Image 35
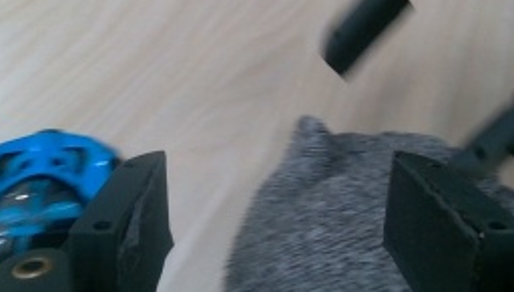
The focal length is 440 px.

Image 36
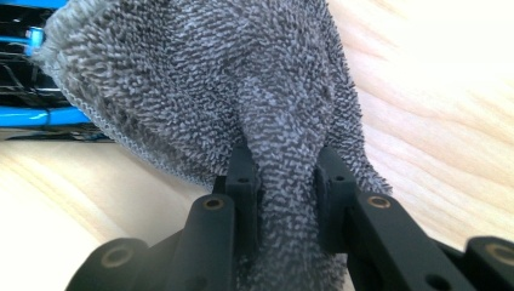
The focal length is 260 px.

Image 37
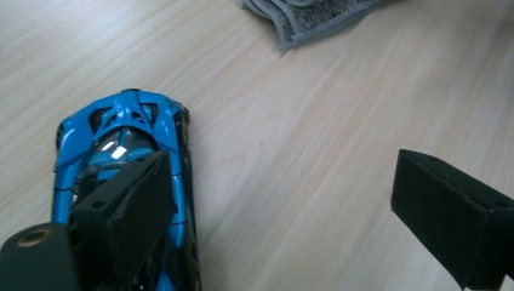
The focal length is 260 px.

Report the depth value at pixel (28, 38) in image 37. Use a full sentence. The camera sees pixel (28, 38) in image 37 at a depth of 19.3 cm.
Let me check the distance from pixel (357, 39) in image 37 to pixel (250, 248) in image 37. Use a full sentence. The estimated distance from pixel (250, 248) in image 37 to pixel (357, 39) in image 37 is 18.3 cm.
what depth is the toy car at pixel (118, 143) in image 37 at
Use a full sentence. Seen from the camera, the toy car at pixel (118, 143) in image 37 lies at a depth of 14.2 cm.
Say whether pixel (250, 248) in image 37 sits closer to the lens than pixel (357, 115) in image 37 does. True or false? true
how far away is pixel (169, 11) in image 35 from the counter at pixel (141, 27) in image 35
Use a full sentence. The real-world distance between the counter at pixel (141, 27) in image 35 and pixel (169, 11) in image 35 is approximately 2.6 cm.
